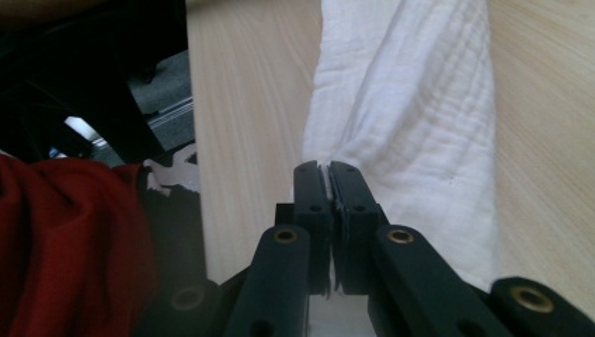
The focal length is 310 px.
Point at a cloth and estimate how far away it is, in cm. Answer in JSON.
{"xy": [402, 118], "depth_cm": 13.8}
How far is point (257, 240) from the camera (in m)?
0.145
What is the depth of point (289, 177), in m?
0.162
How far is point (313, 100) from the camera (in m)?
0.186
